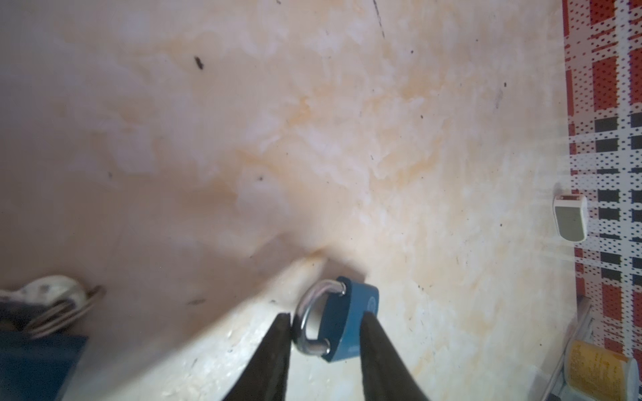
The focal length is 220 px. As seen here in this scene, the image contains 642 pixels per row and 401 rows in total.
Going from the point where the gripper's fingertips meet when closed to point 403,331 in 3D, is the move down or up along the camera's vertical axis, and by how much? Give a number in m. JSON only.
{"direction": "down", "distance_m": 0.041}

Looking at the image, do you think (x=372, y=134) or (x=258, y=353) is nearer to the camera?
(x=258, y=353)

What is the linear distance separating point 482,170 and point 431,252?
0.10 metres

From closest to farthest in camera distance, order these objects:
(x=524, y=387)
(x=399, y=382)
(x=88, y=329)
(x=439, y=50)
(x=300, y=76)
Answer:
1. (x=399, y=382)
2. (x=88, y=329)
3. (x=300, y=76)
4. (x=439, y=50)
5. (x=524, y=387)

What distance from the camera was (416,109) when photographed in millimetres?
163

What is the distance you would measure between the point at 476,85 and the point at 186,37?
0.729ft

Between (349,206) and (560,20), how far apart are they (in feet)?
1.30

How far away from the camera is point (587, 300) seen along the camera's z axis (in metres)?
0.43

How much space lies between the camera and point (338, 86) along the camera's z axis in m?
0.13

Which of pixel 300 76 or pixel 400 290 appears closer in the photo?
pixel 300 76

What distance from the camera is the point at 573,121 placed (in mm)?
371

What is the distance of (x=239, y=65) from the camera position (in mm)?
102

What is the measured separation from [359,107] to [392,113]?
0.092 feet

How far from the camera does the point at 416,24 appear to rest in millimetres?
159

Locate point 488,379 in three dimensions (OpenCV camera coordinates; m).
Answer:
(0.171, 0.178, 0.238)

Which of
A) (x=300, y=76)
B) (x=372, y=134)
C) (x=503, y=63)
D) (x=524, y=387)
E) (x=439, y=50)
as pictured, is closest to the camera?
(x=300, y=76)

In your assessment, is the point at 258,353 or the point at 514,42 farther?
the point at 514,42

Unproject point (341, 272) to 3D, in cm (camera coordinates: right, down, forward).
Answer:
(0.9, 4.2, 13.6)

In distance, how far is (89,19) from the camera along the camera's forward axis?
7.8cm

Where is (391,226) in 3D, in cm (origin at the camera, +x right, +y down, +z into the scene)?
(4.5, 1.8, 15.6)

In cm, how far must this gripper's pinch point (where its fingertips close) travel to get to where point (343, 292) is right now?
2.5

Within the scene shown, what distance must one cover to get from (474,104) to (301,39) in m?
0.17

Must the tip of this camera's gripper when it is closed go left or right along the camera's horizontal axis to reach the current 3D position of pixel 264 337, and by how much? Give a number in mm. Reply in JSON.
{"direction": "left", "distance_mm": 20}

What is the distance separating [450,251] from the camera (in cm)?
19.2

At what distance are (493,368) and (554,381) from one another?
8.64 inches

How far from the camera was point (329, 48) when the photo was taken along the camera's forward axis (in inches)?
4.92

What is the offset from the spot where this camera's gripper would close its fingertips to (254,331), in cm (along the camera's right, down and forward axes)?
(-3.5, 1.0, 1.7)
